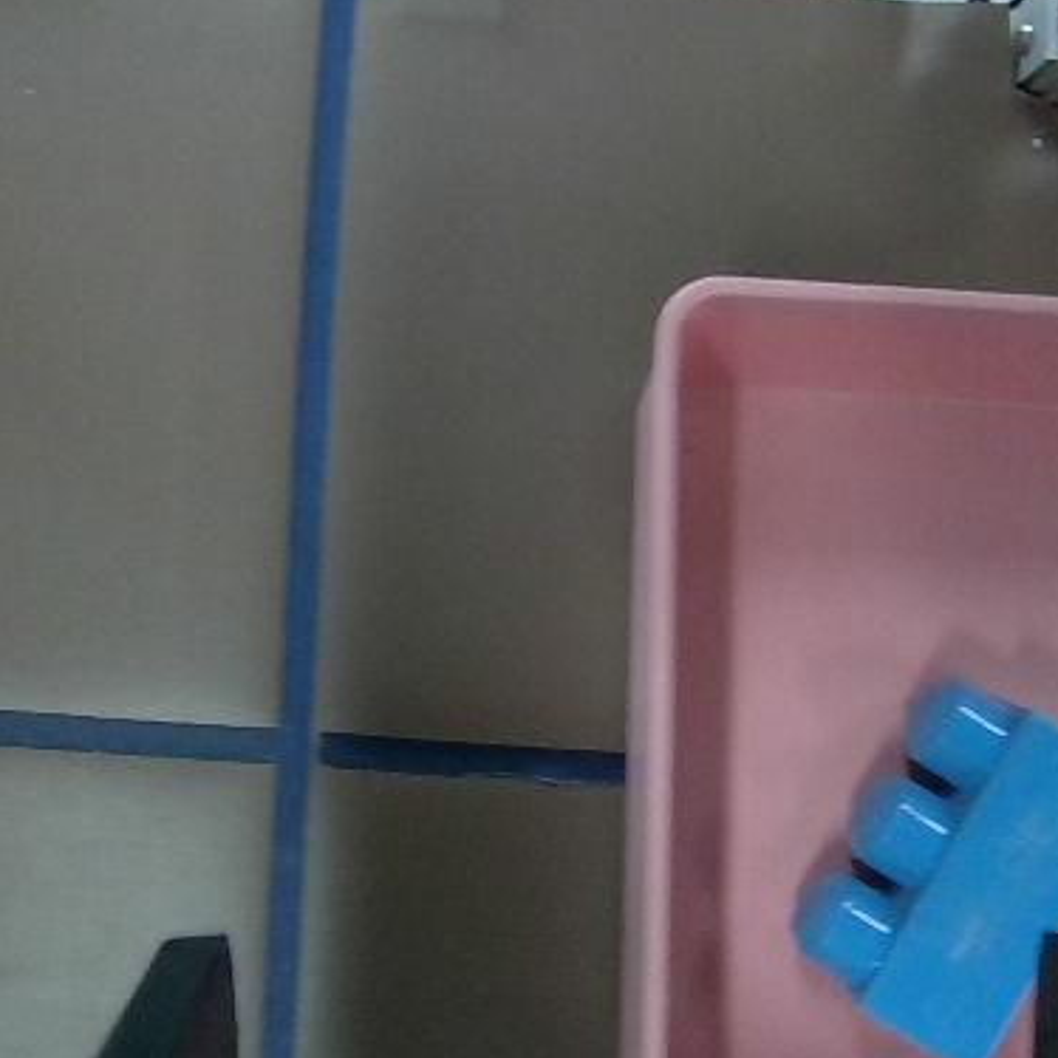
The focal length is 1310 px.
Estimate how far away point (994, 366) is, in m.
0.369
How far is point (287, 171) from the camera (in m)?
0.402
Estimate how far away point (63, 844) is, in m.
0.399
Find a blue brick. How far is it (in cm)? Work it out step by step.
Pixel: (991, 861)
Endpoints: (874, 1017), (1048, 719)
Size in pixels = √((1048 − 874)² + (1017 − 719)²) = 345 px
Real size ≈ 9.2 cm
Depth = focal length × real size ÷ size in pixels = 1310 × 9.2 ÷ 345 = 34.9 cm
